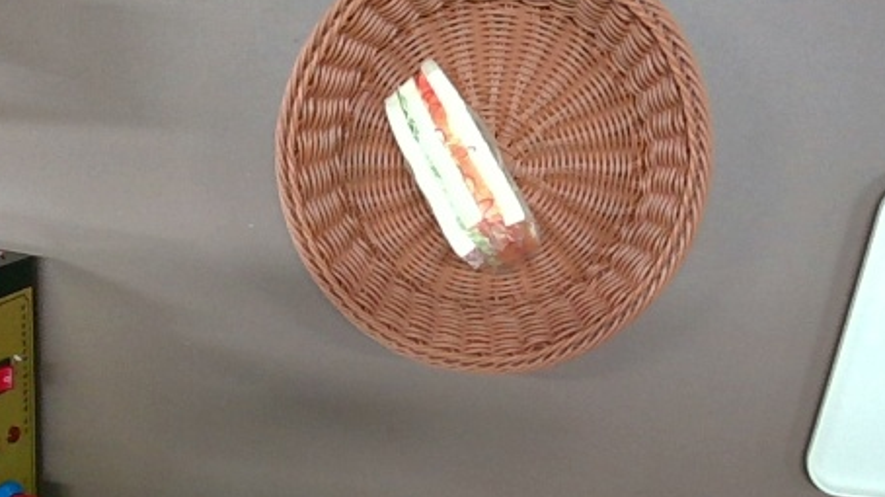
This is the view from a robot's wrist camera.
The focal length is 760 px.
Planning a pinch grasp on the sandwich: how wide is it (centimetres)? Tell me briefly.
Approximately 5.4 cm.

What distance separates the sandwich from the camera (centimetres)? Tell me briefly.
The camera is 46.8 cm from the sandwich.

